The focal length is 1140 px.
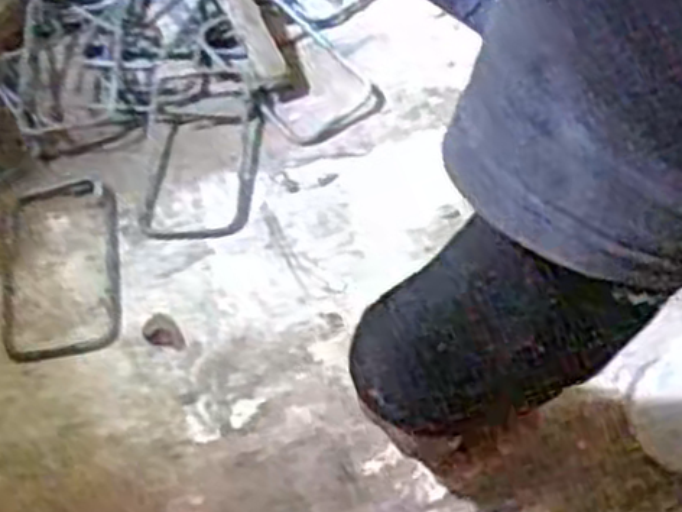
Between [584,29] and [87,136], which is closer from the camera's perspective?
[584,29]

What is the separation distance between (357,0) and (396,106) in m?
0.12

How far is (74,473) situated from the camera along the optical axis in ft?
2.22

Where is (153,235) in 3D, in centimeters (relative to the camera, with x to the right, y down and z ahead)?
(-13.0, -1.5, 79.1)

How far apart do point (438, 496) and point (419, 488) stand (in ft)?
0.04

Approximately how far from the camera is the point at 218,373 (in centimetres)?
71.8

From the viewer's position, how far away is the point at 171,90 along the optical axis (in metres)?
0.86

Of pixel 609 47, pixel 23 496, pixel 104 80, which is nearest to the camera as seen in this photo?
pixel 609 47

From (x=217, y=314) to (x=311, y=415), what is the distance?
10.1 cm

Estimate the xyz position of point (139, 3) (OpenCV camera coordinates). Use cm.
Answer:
(-16.4, -20.5, 92.2)

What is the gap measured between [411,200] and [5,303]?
283mm

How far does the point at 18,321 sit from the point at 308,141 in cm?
24.2

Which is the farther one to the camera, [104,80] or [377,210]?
[104,80]

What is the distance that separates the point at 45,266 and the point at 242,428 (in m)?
0.19

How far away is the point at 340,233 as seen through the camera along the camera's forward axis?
77.8 cm

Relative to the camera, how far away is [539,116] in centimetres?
37.1

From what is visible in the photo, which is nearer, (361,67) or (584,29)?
(584,29)

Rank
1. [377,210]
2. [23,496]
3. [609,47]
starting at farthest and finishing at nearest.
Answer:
[377,210] → [23,496] → [609,47]

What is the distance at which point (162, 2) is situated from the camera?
919mm

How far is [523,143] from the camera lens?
379 mm

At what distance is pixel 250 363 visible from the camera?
0.72 metres

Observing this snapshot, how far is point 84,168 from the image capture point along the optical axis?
0.83m

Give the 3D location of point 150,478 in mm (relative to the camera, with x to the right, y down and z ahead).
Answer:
(-111, 130, 674)
